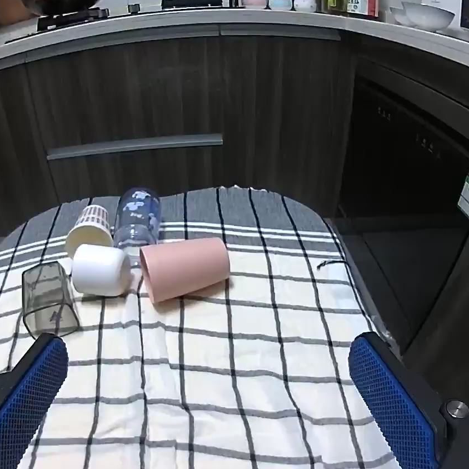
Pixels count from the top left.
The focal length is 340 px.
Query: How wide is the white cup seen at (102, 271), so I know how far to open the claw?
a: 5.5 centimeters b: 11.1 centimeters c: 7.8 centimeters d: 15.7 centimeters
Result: c
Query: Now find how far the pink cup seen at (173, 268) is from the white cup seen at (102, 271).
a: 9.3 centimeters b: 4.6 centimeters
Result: a
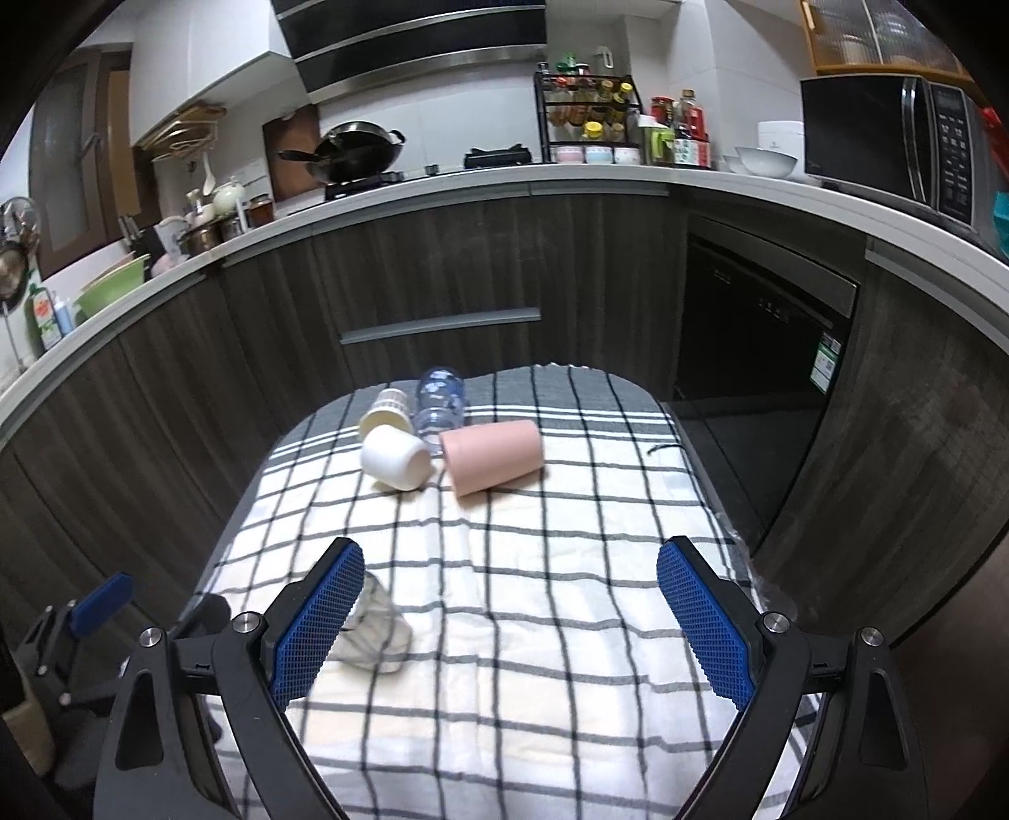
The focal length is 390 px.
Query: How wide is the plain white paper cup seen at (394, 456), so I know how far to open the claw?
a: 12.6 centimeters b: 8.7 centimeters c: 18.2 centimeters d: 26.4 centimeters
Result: b
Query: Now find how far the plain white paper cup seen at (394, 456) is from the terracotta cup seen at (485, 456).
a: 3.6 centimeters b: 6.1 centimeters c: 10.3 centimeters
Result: c
